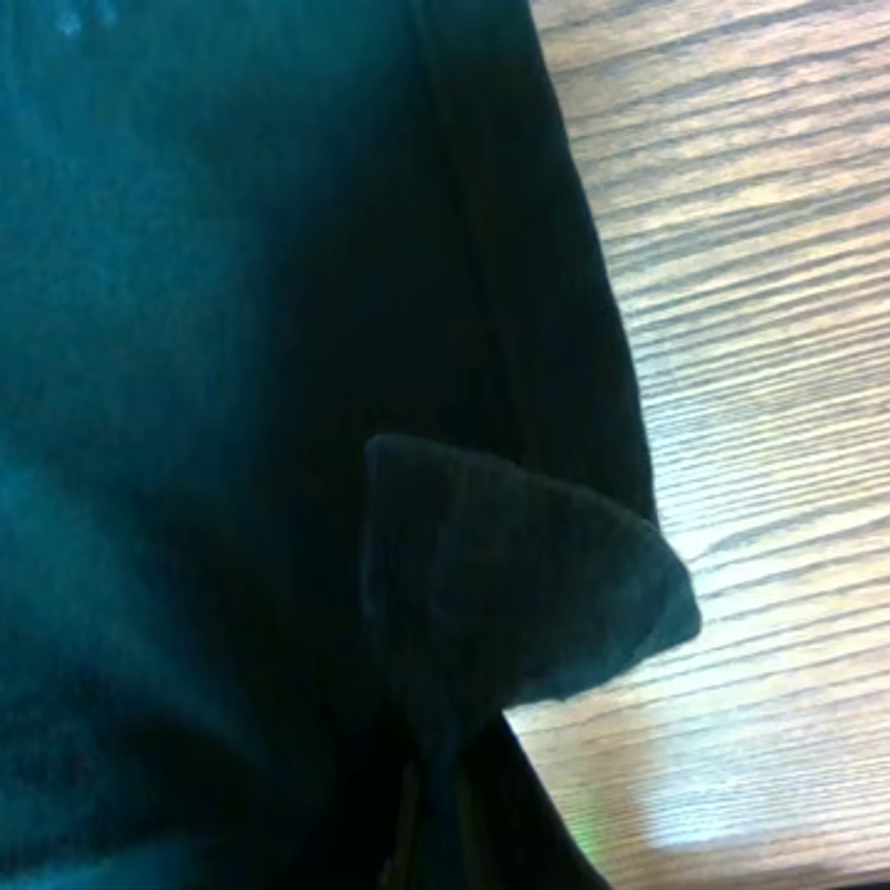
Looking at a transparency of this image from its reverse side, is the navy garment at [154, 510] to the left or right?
right

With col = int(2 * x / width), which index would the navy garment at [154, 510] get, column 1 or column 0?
column 0

